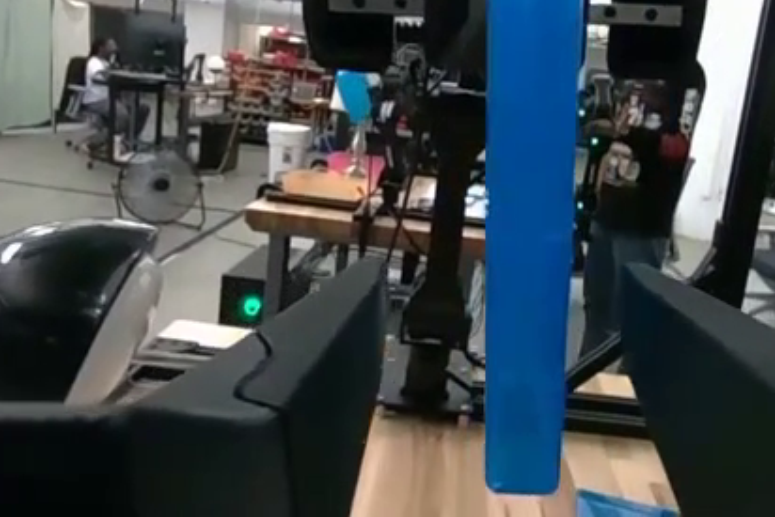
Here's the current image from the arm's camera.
camera to the edge-on case at <535, 164> distance pls
Give it in millimeters. Tell me briefly. -> Around 91 mm.
Could you tell me the side and height adjustment to line the gripper up with the edge-on case at <535, 164>, in millimeters? Answer in a sentence. -> Jog 1 mm to the right and 27 mm up.
